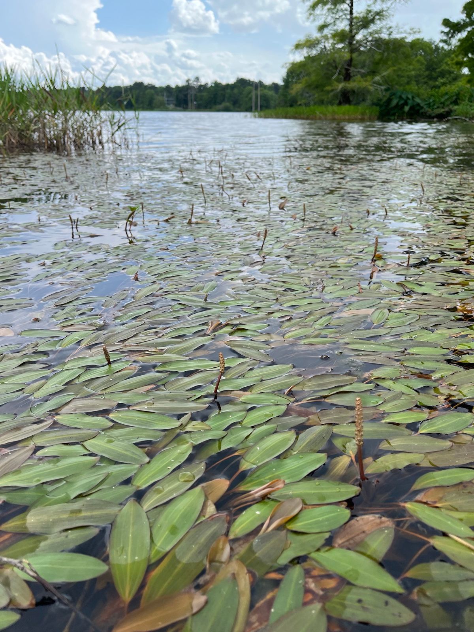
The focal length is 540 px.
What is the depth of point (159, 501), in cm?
43.5
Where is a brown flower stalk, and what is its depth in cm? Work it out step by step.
Pixel: (360, 437)
Edge pixels: (358, 397), (362, 480)
Size in pixels = sqrt((362 - 358)**2 + (480 - 397)**2) = 83 px
True size ~ 6.2 cm
Depth = focal length * true size / size in pixels = 540 * 6.2 / 83 = 40.3 cm
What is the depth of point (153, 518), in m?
0.419
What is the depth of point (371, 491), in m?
0.439
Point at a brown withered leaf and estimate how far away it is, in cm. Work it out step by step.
Pixel: (359, 530)
Edge pixels: (332, 543), (389, 518)
Size in pixels = sqrt((389 - 332)**2 + (543 - 518)**2) = 62 px
True size ~ 4.6 cm
Depth = focal length * true size / size in pixels = 540 * 4.6 / 62 = 40.1 cm
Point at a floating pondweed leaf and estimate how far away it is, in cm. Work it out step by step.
Pixel: (63, 516)
Edge pixels: (2, 526), (119, 507)
Size in pixels = sqrt((119 - 2)**2 + (526 - 507)**2) = 119 px
True size ~ 9.3 cm
Depth = focal length * true size / size in pixels = 540 * 9.3 / 119 = 42.2 cm
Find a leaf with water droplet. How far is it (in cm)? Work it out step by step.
Pixel: (129, 549)
Edge pixels: (125, 602), (132, 500)
Size in pixels = sqrt((132 - 125)**2 + (602 - 500)**2) = 102 px
True size ~ 7.5 cm
Depth = focal length * true size / size in pixels = 540 * 7.5 / 102 = 39.7 cm
